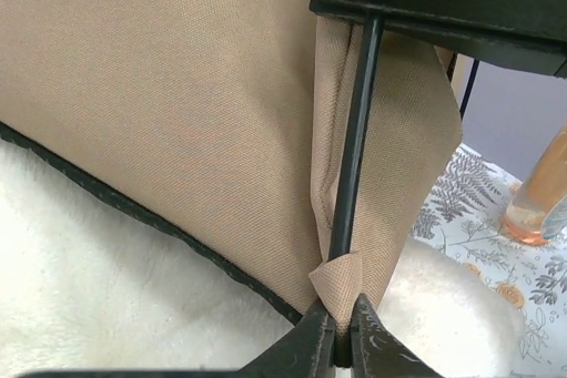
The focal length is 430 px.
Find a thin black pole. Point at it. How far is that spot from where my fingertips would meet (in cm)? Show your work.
Where the fingertips would meet: at (342, 304), depth: about 14.9 cm
Thin black pole: at (344, 211), depth: about 12.8 cm
Ahead = object depth - fingertip depth = 12.8 - 14.9 = -2.1 cm
Right of the fingertips: about 0.1 cm
Down from the fingertips: about -3.0 cm
Total distance = sqrt(ahead^2 + right^2 + down^2) = sqrt((-2.1)^2 + 0.1^2 + (-3.0)^2) = 3.7 cm
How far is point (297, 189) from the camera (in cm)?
14.9
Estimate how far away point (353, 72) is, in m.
0.133
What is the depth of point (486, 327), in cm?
22.9
